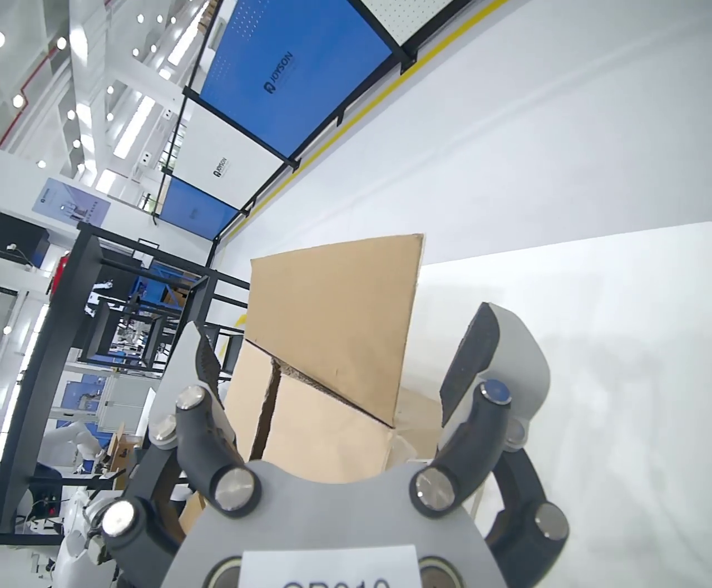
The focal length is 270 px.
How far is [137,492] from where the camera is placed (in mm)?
64

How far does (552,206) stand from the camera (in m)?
0.877

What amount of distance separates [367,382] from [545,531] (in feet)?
0.430

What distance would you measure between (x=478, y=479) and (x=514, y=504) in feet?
0.069

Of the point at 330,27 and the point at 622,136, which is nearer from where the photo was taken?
the point at 622,136

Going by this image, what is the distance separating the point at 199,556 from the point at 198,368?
53 millimetres

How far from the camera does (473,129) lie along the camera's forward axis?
126.0cm

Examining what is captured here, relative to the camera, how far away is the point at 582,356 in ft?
0.730

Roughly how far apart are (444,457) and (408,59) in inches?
97.55

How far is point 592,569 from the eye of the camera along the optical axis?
6.79 inches

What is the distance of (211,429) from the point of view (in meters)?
0.071

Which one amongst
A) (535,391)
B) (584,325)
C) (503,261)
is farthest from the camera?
(503,261)

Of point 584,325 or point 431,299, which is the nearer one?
point 584,325

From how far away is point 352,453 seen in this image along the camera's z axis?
0.177 meters

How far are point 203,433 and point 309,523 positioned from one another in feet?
0.114

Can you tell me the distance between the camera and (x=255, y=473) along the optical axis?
0.061 metres

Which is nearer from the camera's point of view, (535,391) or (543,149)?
(535,391)

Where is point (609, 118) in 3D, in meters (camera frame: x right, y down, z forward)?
(0.854, -0.568, 0.800)

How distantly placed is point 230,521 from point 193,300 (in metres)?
1.041

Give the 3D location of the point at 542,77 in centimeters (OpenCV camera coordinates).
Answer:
(81.0, -90.2, 104.5)

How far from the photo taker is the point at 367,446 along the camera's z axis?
170 mm

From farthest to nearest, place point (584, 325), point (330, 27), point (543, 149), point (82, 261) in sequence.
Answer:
1. point (330, 27)
2. point (543, 149)
3. point (82, 261)
4. point (584, 325)

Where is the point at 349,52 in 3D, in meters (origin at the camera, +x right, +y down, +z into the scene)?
(-0.003, -1.713, 1.841)
